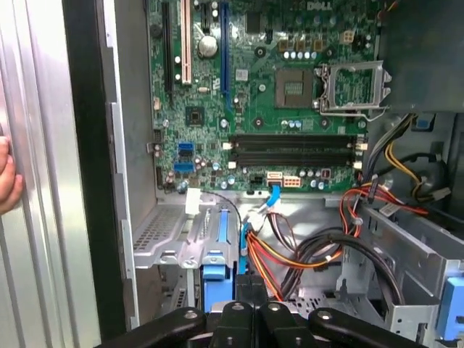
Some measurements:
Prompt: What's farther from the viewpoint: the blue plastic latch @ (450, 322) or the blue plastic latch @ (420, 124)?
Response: The blue plastic latch @ (420, 124)

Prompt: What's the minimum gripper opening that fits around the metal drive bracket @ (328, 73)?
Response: 6.0 cm

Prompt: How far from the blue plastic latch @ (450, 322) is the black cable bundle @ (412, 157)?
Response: 19.8 cm

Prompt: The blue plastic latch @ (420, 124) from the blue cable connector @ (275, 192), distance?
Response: 19.6 cm

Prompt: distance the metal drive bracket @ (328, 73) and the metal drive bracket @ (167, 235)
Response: 23.7 cm

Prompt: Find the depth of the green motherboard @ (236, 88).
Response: 31.8 cm

